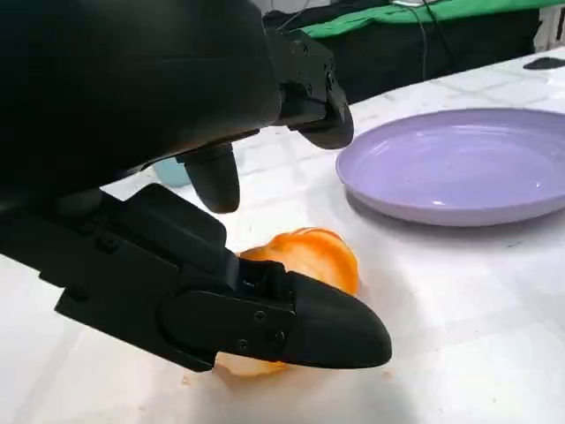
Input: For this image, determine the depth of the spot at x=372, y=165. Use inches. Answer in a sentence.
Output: Relative to the camera, the spot at x=372, y=165 sits at a depth of 13.5 inches.
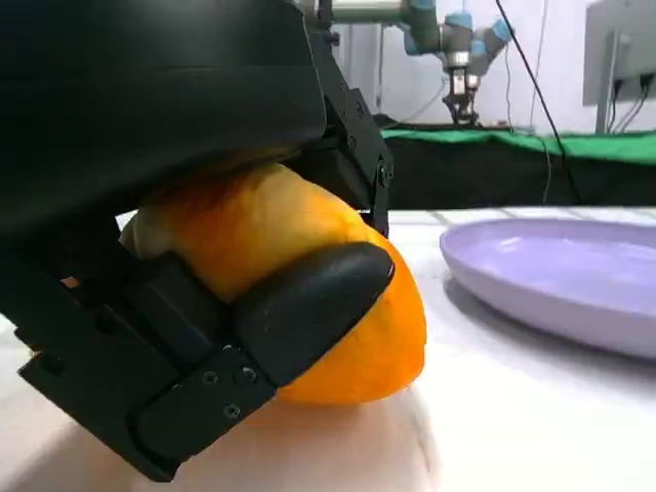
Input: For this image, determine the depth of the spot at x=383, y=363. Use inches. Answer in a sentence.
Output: Relative to the camera, the spot at x=383, y=363 sits at a depth of 4.4 inches.
